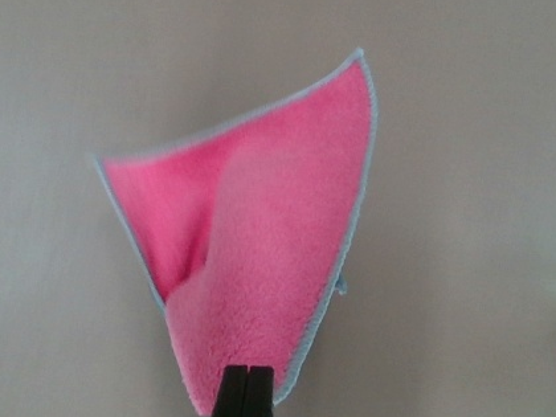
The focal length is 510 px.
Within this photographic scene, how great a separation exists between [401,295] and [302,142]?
9.22 inches

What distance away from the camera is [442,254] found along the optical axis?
1.594 feet

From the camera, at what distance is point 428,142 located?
0.481 m

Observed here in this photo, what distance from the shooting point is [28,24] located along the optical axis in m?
0.381

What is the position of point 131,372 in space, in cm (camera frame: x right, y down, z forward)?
(-11.5, 12.9, 40.3)

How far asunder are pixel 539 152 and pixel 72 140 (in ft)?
1.453

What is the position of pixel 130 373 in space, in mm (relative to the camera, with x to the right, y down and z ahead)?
(-115, 129, 402)

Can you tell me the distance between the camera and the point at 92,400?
394 millimetres

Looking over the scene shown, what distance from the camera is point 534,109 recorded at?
1.698 feet

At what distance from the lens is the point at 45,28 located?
1.262ft

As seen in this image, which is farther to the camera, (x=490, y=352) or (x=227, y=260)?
(x=490, y=352)

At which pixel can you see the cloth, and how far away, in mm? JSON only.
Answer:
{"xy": [264, 229], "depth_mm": 246}

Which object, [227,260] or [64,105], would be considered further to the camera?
[64,105]

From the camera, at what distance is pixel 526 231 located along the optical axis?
514 mm

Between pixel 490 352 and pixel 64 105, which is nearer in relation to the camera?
pixel 64 105

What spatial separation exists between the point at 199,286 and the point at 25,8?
275 mm

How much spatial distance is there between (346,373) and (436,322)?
0.101m

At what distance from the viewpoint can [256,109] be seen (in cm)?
43.1
